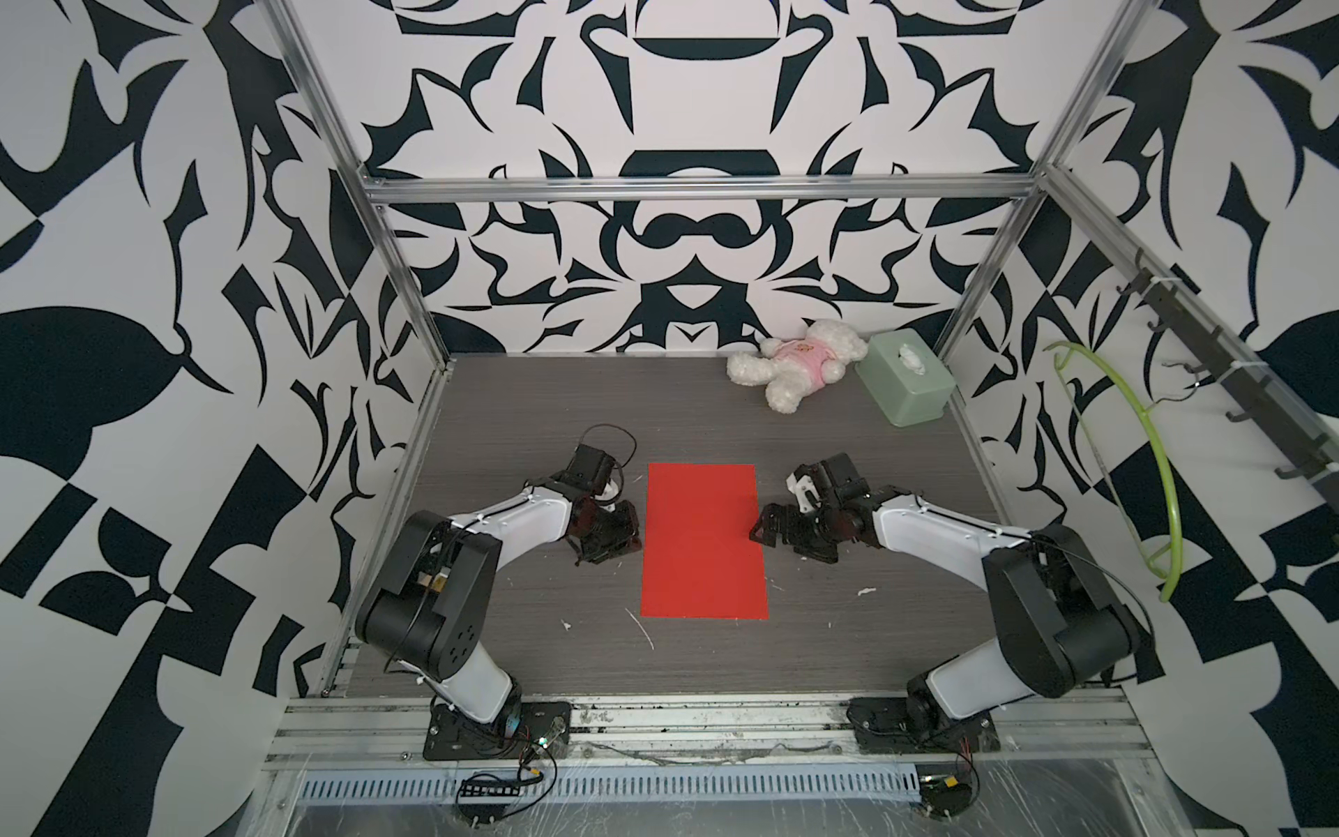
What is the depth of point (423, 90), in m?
0.827
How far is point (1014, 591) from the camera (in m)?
0.458
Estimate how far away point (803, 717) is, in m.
0.768
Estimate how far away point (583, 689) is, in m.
0.792
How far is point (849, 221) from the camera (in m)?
1.017
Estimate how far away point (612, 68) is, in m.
0.800
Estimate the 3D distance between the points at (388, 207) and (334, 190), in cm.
10.1
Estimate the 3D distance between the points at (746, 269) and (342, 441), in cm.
82.1
